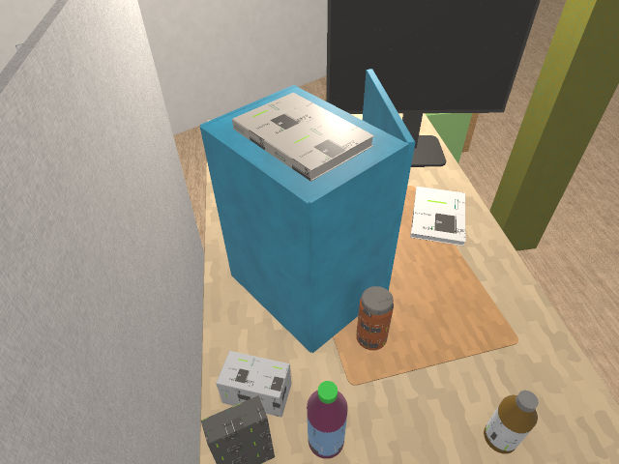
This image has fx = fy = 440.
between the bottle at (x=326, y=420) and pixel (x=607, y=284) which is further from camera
Pixel (x=607, y=284).
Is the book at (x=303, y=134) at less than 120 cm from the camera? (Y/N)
Y.
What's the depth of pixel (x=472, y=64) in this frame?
123.7 cm.
